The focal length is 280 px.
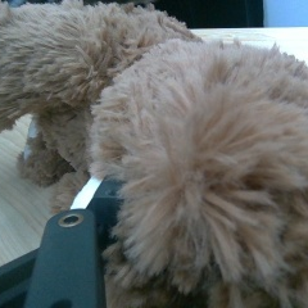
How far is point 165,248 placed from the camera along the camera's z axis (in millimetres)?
63

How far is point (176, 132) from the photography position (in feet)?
0.229

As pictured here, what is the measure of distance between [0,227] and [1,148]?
15.7cm

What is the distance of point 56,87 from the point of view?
0.165 m

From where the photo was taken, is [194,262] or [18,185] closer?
[194,262]

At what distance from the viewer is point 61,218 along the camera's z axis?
0.080m

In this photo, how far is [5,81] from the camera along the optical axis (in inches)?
6.52

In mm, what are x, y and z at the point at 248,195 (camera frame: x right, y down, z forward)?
(21, 9, 59)

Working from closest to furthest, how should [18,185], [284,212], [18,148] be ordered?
[284,212], [18,185], [18,148]

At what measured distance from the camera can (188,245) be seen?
6.1 cm

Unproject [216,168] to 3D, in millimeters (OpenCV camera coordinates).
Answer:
(14, 3, 62)

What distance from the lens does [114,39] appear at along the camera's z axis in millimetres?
168

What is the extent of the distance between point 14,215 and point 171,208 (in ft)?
0.735

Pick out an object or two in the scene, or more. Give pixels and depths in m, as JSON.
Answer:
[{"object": "bear", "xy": [227, 148], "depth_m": 0.063}]

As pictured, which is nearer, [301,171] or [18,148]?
[301,171]

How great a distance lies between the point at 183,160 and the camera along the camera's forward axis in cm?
6.6

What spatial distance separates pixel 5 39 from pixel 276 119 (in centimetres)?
15.9
